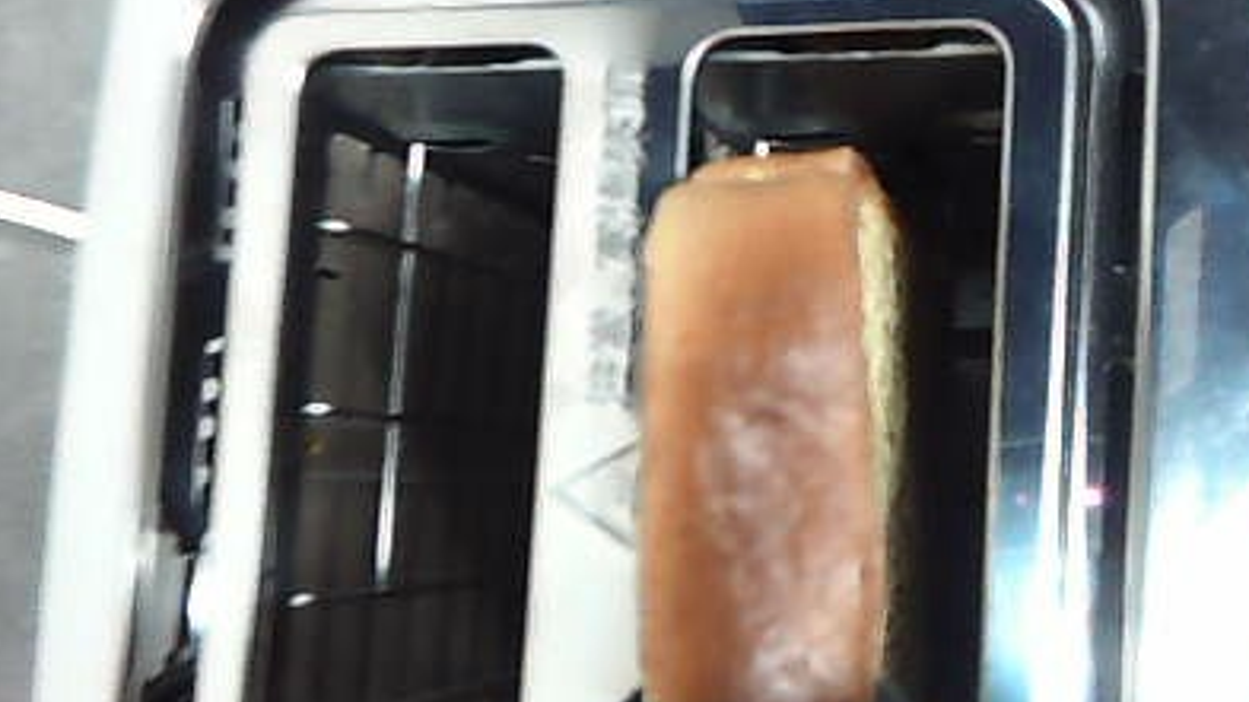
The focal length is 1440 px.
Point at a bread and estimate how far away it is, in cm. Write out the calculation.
Location: (770, 363)
Edges: (644, 642), (882, 646)
Size in the image = sqrt((882 - 644)^2 + (646 - 642)^2) = 238 px
True size: about 1.7 cm
Distance = focal length * true size / size in the image = 1440 * 1.7 / 238 = 10.3 cm
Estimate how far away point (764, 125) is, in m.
0.183
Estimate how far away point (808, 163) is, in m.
0.113
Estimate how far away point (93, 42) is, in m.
0.418
